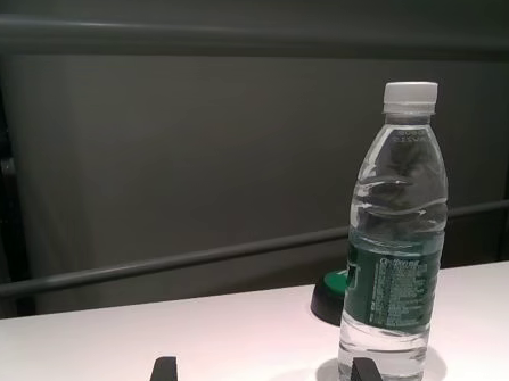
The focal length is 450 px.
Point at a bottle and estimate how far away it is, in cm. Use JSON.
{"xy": [400, 192], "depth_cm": 27.4}
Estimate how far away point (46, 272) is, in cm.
84.4
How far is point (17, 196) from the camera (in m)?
0.784
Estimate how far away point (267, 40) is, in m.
0.682
